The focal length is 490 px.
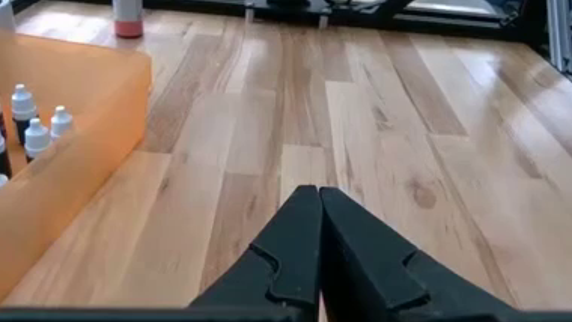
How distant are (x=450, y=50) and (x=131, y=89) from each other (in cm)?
47.3

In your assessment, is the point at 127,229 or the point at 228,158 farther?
the point at 228,158

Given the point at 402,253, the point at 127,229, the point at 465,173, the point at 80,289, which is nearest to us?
the point at 402,253

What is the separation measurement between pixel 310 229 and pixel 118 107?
0.293 metres

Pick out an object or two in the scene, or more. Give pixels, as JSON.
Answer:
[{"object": "orange tray", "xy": [82, 100]}]

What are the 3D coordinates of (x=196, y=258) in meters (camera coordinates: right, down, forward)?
(-0.054, 0.058, 0.295)

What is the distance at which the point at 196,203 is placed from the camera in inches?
13.33

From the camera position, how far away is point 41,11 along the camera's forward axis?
26.43 inches

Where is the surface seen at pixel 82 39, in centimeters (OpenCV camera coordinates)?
(-25.5, -15.2, 59.6)

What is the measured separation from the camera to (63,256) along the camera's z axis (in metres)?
0.288

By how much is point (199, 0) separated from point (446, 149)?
0.472 metres

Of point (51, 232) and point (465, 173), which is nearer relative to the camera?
point (51, 232)

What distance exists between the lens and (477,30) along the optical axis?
726 millimetres

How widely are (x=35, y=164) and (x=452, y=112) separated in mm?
395

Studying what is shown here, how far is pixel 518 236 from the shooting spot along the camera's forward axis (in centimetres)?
32.8

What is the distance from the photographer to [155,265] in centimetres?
28.9

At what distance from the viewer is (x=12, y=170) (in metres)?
0.347

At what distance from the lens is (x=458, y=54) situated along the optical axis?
651 mm
